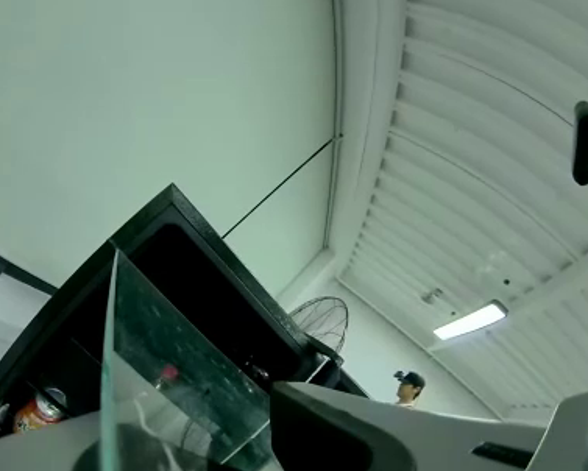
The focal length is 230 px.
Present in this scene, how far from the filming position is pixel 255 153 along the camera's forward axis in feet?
4.131

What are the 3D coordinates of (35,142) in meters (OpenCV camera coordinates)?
(-0.722, -0.318, 0.421)

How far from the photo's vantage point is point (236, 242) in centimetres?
153.2

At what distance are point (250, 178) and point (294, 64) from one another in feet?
2.142

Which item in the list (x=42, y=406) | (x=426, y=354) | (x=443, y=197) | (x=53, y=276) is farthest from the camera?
(x=426, y=354)

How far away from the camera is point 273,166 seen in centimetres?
144.8

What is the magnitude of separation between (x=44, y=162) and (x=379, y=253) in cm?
313.7

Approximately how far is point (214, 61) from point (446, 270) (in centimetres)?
262.1

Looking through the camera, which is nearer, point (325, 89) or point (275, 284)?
point (325, 89)

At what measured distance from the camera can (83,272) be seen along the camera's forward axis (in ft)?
0.668

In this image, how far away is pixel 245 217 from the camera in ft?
4.882

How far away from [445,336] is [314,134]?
2.437 meters

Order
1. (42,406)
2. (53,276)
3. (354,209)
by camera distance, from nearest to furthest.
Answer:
(42,406)
(53,276)
(354,209)

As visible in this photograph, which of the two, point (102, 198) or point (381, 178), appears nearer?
point (102, 198)

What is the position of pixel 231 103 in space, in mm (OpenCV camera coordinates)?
(-248, -590, 970)

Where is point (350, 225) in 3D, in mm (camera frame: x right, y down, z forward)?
(617, -116, 2660)

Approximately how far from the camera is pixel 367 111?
1.592 m

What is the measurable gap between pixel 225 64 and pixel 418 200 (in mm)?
1879

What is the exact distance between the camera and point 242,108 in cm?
103.2

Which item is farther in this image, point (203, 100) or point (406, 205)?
point (406, 205)

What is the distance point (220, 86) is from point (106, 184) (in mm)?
601

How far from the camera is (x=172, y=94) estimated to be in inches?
28.80

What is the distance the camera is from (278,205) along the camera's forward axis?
171.5 centimetres
